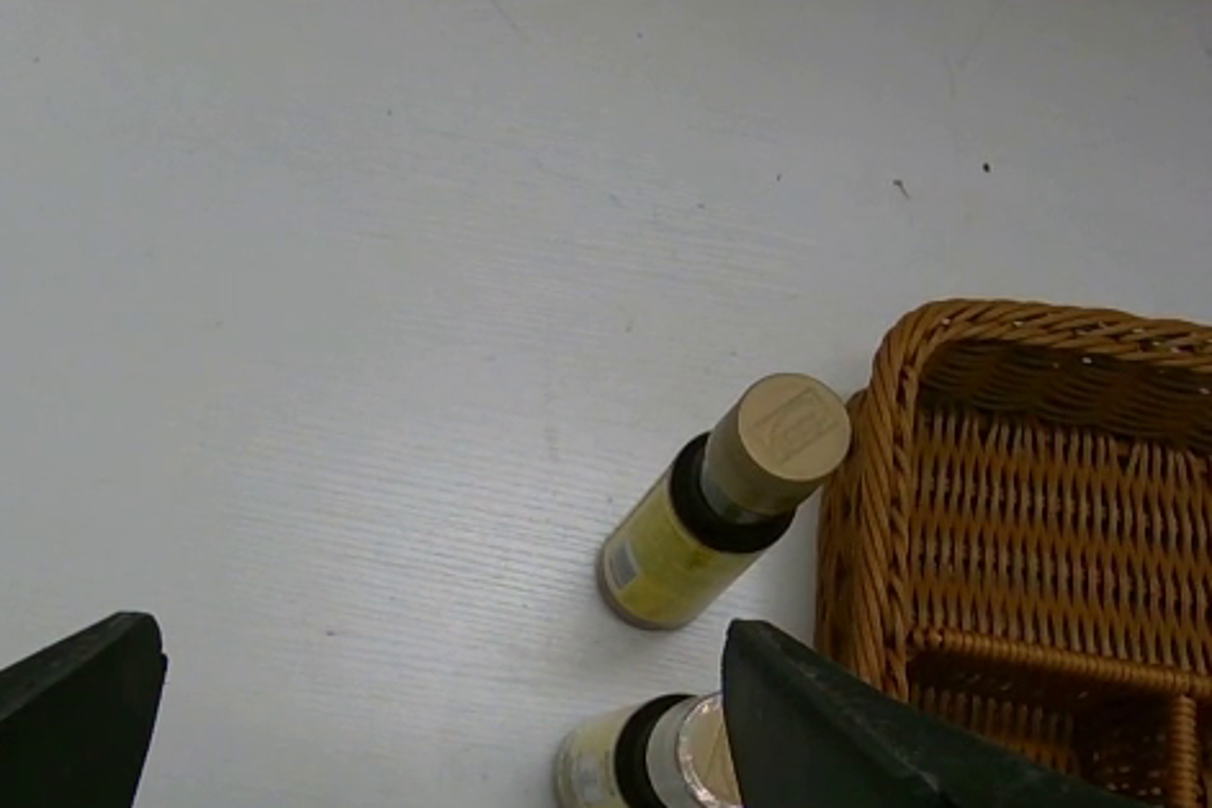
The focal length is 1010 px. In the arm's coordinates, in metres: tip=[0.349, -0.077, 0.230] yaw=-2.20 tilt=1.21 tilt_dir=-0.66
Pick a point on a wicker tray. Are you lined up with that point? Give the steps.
Wicker tray: pixel (1066, 541)
Spot straight below the gripper: (408, 771)
Error right in the picture: about 0.249 m
Error up in the picture: about 0.087 m
Picture right, in the arm's axes = (cos(yaw), sin(yaw)) = (cos(-2.20), sin(-2.20)) = (-0.589, -0.808)
Picture up, in the arm's axes = (-sin(yaw), cos(yaw)) = (0.808, -0.589)
Move = error right * picture right + error up * picture up = 0.249 * (-0.589, -0.808) + 0.087 * (0.808, -0.589) = (-0.076, -0.252) m
Goal = tip + move = (0.349, -0.077) + (-0.076, -0.252) = (0.273, -0.329) m
Length of the move = sqrt((-0.076)^2 + (-0.252)^2) = 0.263 m
Lined up (within 0.02 m)? 0.263 >= 0.02, so no
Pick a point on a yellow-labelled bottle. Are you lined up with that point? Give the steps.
Yellow-labelled bottle: pixel (729, 497)
Spot straight below the gripper: (408, 771)
Error right in the picture: about 0.077 m
Error up in the picture: about 0.057 m
Picture right, in the arm's axes = (cos(yaw), sin(yaw)) = (cos(-2.20), sin(-2.20)) = (-0.589, -0.808)
Picture up, in the arm's axes = (-sin(yaw), cos(yaw)) = (0.808, -0.589)
Move = error right * picture right + error up * picture up = 0.077 * (-0.589, -0.808) + 0.057 * (0.808, -0.589) = (0.001, -0.096) m
Goal = tip + move = (0.349, -0.077) + (0.001, -0.096) = (0.350, -0.173) m
Length of the move = sqrt(0.001^2 + (-0.096)^2) = 0.096 m
Lined up (within 0.02 m)? 0.096 >= 0.02, so no
